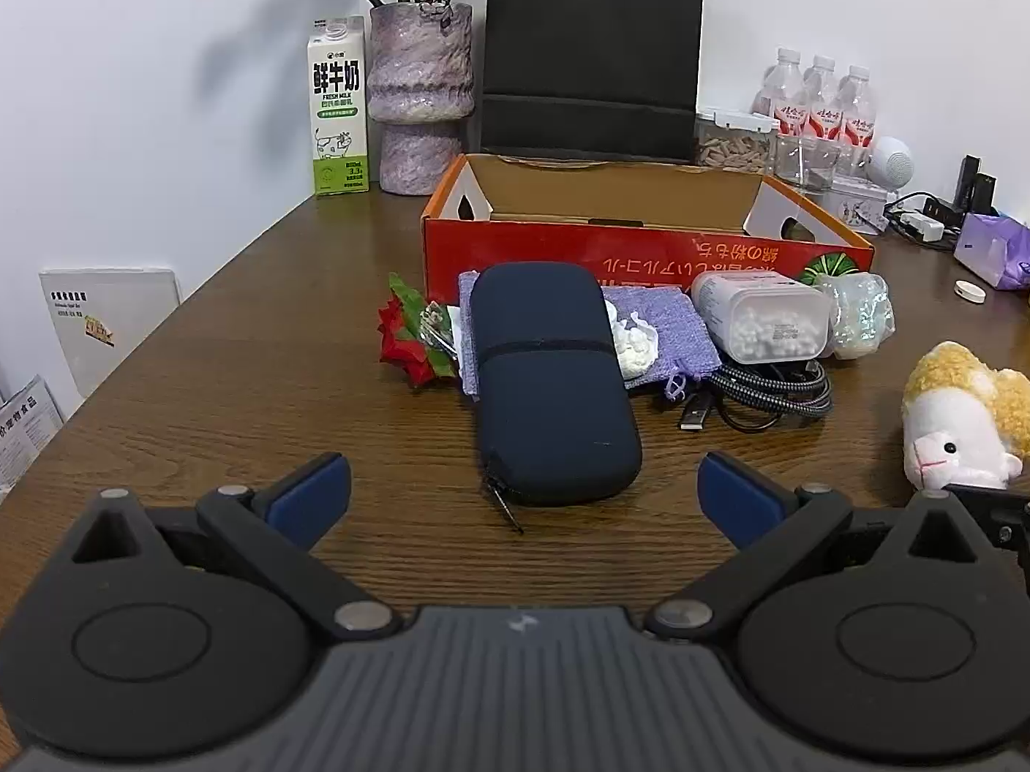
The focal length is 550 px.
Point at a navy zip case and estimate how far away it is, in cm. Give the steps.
Pixel: (552, 381)
Edge pixels: (478, 394), (620, 371)
Span in the image = √((620 - 478)² + (394 - 371)²) = 144 px
Real span ≈ 7.0 cm
Distance = focal length × real span / span in the image = 550 × 7.0 / 144 = 26.7 cm
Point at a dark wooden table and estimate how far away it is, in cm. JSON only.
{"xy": [252, 345], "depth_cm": 34.5}
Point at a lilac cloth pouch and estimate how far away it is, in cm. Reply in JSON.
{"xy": [669, 323], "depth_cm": 31.8}
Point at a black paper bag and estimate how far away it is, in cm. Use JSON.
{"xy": [592, 53], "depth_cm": 58.7}
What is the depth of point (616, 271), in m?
0.36
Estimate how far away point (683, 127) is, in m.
0.61
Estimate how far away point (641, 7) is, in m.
0.56
